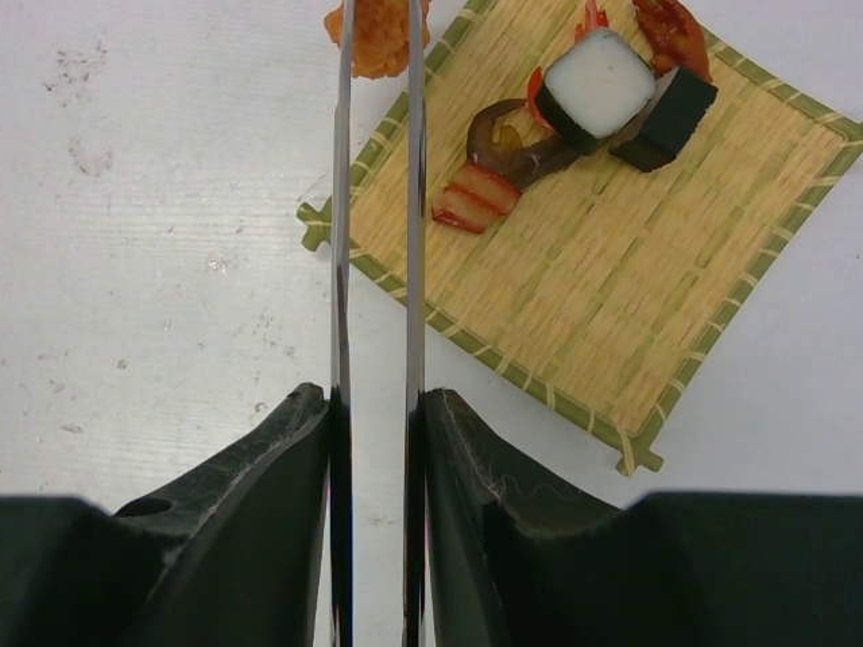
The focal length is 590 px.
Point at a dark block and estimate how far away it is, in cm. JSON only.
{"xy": [672, 115], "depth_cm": 27.1}
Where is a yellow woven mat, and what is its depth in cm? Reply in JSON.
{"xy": [630, 270], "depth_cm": 31.4}
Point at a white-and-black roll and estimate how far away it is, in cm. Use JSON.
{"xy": [602, 88], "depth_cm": 26.3}
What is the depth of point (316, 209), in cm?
31.2
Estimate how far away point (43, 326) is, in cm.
31.5
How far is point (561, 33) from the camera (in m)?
0.306
